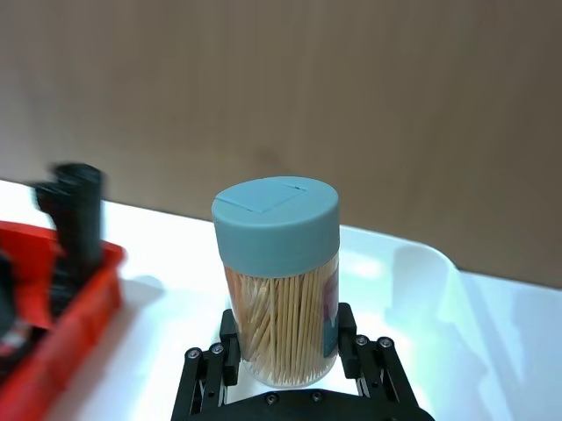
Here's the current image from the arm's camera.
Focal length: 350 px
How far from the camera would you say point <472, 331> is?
280 mm.
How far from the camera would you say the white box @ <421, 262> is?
360 mm.
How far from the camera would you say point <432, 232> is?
490 mm.
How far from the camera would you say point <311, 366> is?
136 mm.
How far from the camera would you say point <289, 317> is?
122 mm.
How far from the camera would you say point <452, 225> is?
479 mm.
